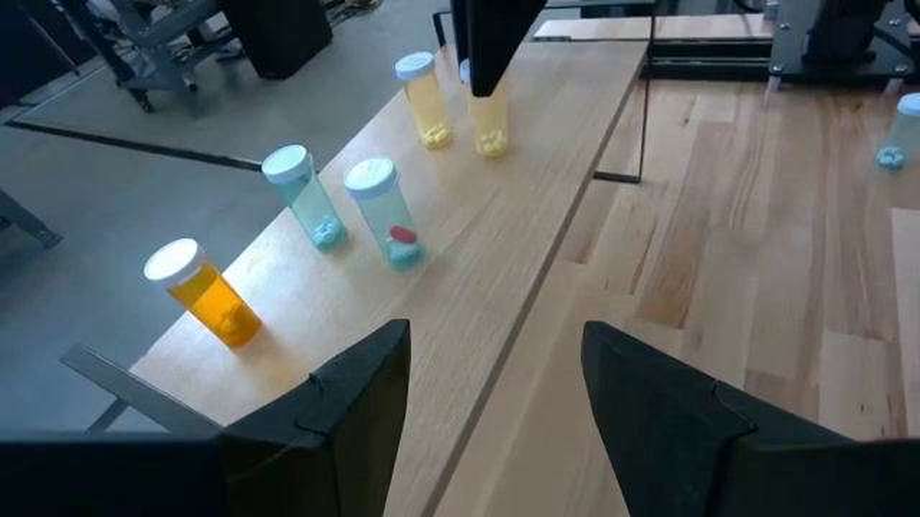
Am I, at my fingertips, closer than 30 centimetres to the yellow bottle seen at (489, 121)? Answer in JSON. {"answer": true}
